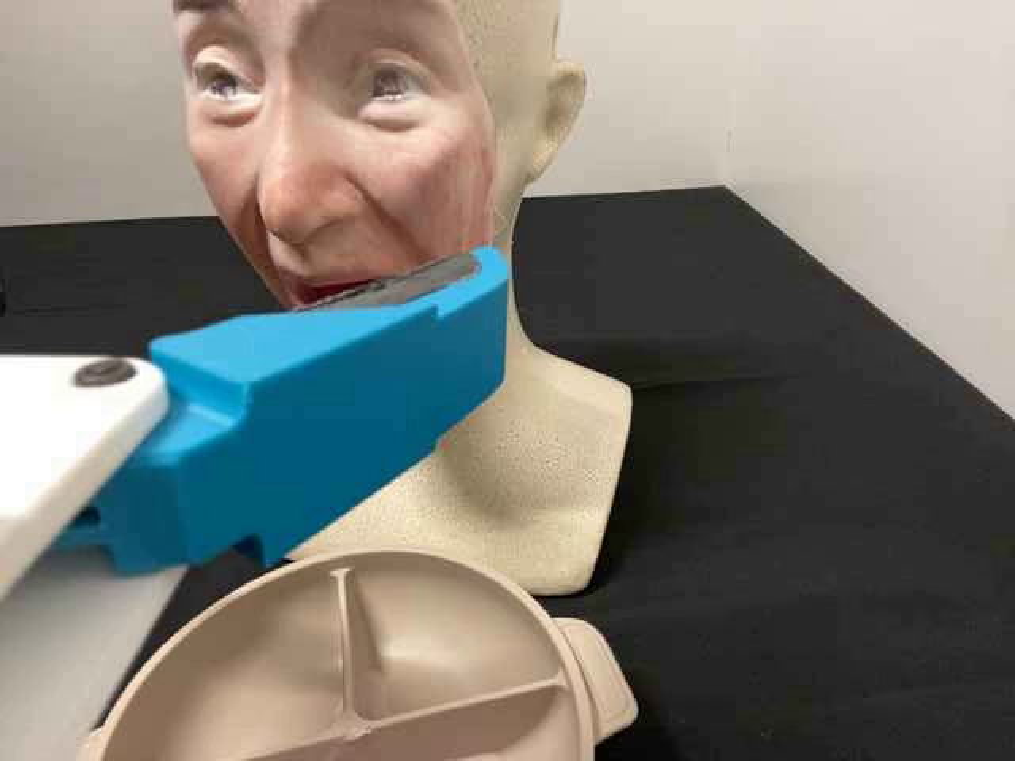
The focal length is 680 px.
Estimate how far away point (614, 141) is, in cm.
93.3
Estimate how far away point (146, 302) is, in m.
0.715
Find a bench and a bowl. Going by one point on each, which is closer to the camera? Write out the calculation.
Bench: at (762, 444), depth ≈ 45.8 cm
Bowl: at (459, 634), depth ≈ 31.9 cm
Comparison: 31.9 < 45.8
Closer: bowl
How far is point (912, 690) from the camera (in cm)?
30.5
